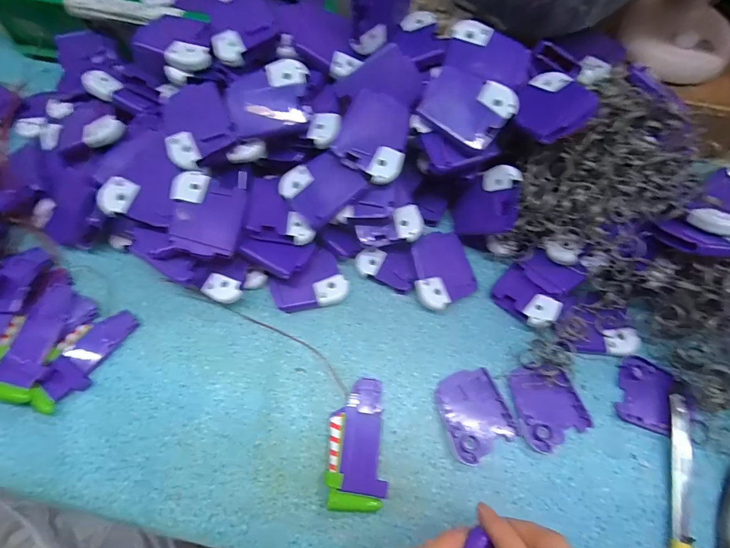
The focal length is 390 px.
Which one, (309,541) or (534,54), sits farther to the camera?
(534,54)

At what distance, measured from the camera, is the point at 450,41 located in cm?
29.9

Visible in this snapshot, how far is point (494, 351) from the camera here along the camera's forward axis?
0.318 m

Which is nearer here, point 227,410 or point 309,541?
point 309,541

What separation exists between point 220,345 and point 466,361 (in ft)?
0.664

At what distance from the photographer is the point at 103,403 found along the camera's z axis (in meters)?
0.293

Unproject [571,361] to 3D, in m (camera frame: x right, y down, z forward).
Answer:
(0.166, 0.070, 0.310)

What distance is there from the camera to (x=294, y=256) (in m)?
0.308

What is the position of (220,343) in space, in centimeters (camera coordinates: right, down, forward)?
(-11.9, 5.7, 31.7)

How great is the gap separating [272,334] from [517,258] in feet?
0.702

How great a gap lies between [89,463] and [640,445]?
0.410 metres

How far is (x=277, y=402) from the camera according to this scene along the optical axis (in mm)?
298

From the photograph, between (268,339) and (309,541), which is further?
(268,339)

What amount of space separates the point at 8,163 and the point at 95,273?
127 millimetres

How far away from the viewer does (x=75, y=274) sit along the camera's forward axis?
1.079ft

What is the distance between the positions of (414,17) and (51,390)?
407 millimetres

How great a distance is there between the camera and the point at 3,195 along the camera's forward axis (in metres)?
0.329

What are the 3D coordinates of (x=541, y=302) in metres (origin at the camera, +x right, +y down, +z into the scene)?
(0.143, 0.023, 0.312)

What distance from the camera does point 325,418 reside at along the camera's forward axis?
29.6 centimetres

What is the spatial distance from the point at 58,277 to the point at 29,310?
33 millimetres

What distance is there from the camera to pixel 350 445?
286 millimetres
